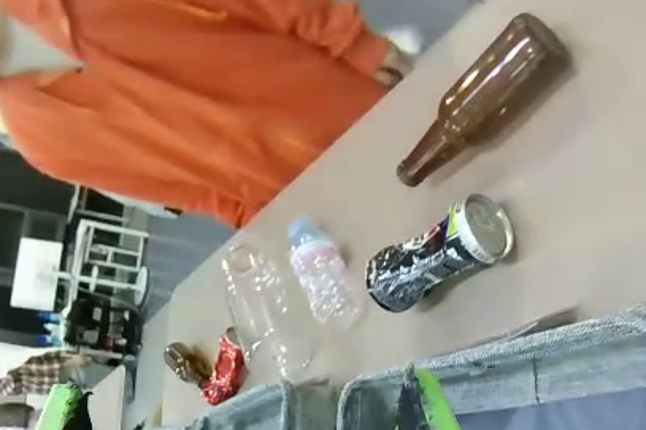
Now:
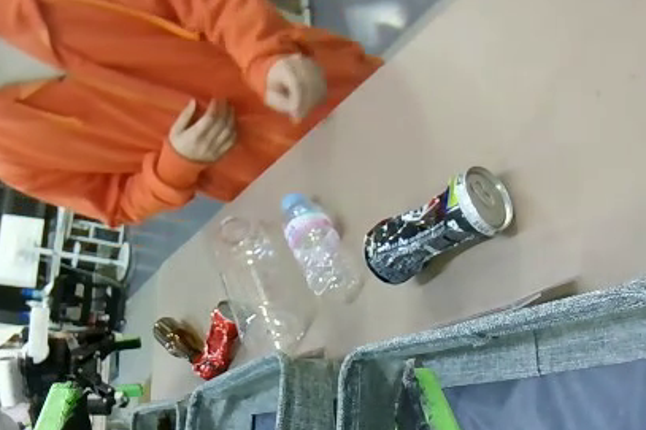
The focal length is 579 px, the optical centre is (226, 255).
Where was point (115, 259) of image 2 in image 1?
[132, 283]
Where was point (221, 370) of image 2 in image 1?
[228, 396]
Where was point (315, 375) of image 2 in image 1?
[317, 402]
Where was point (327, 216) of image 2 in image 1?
[333, 244]
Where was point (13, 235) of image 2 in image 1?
[32, 259]
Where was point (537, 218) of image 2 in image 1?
[537, 245]
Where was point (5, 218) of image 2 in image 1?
[24, 241]
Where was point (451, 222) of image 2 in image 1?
[450, 251]
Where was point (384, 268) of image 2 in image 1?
[386, 296]
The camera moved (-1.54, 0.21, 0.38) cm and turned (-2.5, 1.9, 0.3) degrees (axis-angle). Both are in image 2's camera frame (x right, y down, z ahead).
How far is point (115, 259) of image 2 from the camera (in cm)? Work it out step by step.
In image 1: (132, 283)
Lens distortion: small
Corrected for the turn = (132, 283) rotated by (2.5, -1.9, -0.3) degrees = (112, 258)
Shift in x = 112 − 115 = -3 px, too small to triangulate
Depth by eye ≈ 517.8 cm
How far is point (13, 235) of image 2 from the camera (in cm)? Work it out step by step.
In image 1: (32, 259)
Lens distortion: too large to triangulate
Depth by eye ≈ 524.4 cm
